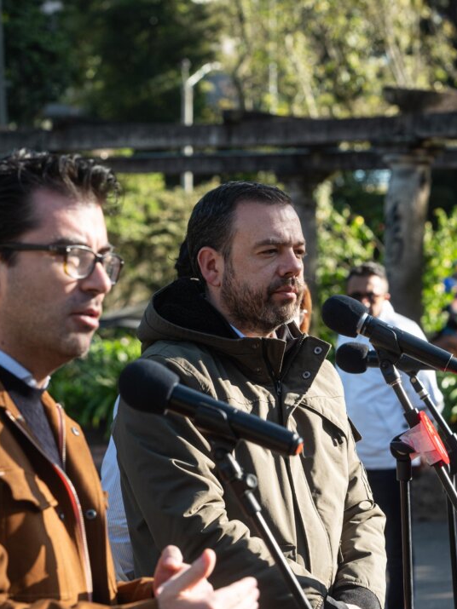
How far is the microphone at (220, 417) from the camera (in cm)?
232.0
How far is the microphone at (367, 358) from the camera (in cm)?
366.2
